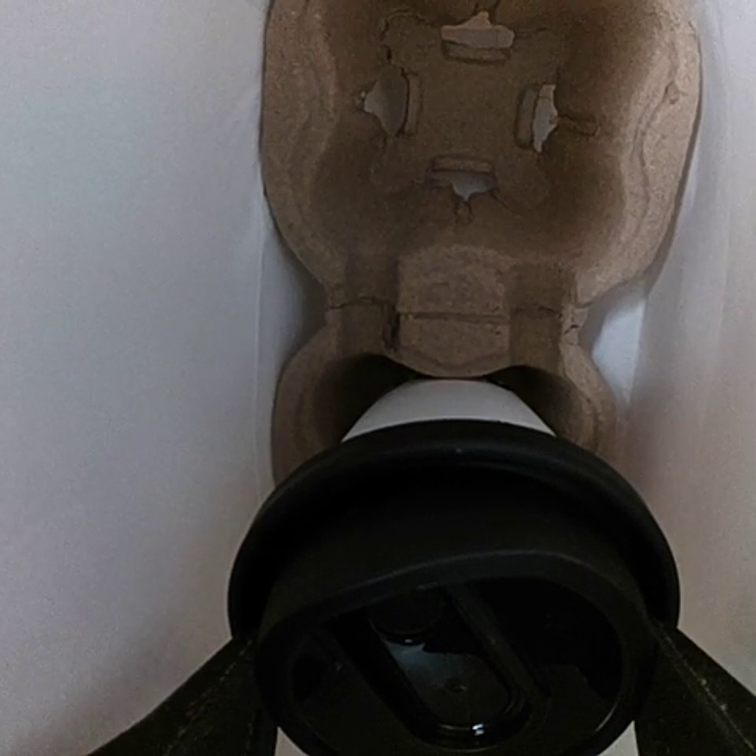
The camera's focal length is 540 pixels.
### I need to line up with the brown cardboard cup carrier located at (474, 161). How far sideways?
Laterally, the brown cardboard cup carrier located at (474, 161) lies away from the gripper tips by 6 mm to the right.

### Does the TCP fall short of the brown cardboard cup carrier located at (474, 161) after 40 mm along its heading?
yes

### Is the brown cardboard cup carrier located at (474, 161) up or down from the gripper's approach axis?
In the gripper's own frame, the vertical direction toward the brown cardboard cup carrier located at (474, 161) is up.

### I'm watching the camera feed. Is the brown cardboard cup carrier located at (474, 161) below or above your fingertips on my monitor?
The brown cardboard cup carrier located at (474, 161) appears above the fingertips in the picture.

